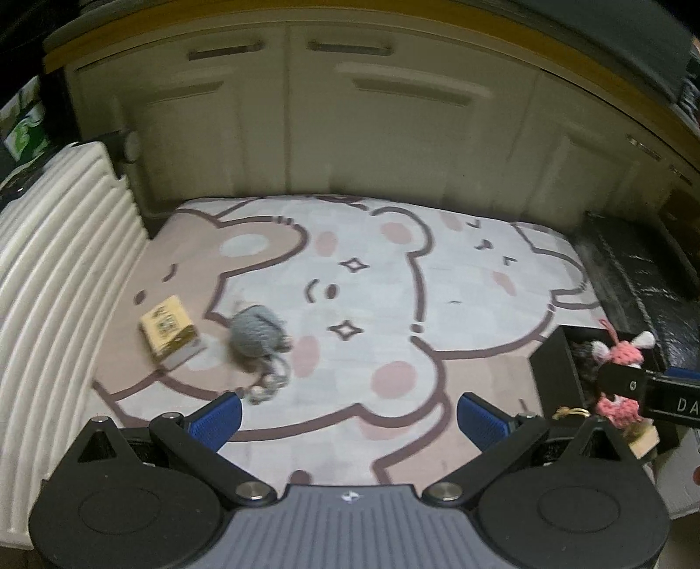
Tell me the distance from the viewpoint to the spot at (477,371). Answer in a sentence. Seen from the camera, the spot at (477,371) lies at a depth of 33.7cm.
How far from the camera would you say the spot at (476,328) is? Answer in a sentence. Judging by eye, the spot at (476,328) is 37.2cm from the camera.
Less than 80cm from the camera: is that where the spot at (403,272) is? Yes or no? Yes
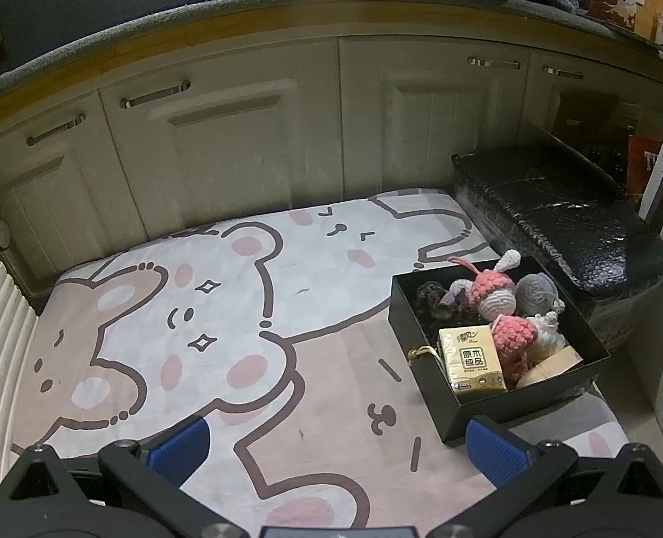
Tell me the distance from the viewpoint to the spot at (564,78). Answer in a sentence. Seen from the camera, the spot at (564,78) lies at a depth of 59.7cm.
How far from the camera would you say the spot at (510,96) is? Answer in a sentence. Judging by eye, the spot at (510,96) is 61.3cm from the camera.
Less than 80cm from the camera: is that where the spot at (464,326) is? Yes or no? Yes
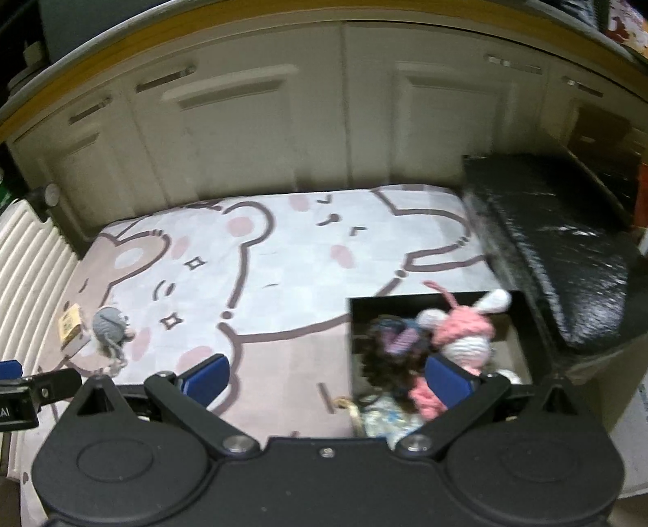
Tell me the distance from the viewpoint to the spot at (389,112). Answer in a sentence. Seen from the camera, the spot at (389,112) lies at a depth of 41.6cm.
How far from the camera would you say the spot at (167,95) is? Answer in a sentence. Judging by eye, the spot at (167,95) is 37.1cm from the camera.
Less than 3cm from the camera: is that where the spot at (217,423) is? Yes or no? No
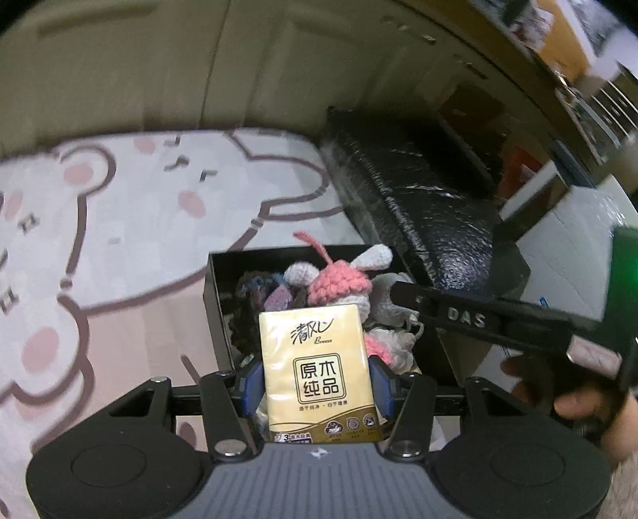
Tell me the distance from the viewpoint to the spot at (346,113). Answer in a sentence. Seen from the camera, the spot at (346,113) lies at a depth of 40.4cm.
How far from the camera would you say the spot at (395,256) is? Answer in a sentence. Judging by eye, the spot at (395,256) is 30.7cm from the camera.
Less than 20cm from the camera: is that where the spot at (203,190) is? Yes or no? No
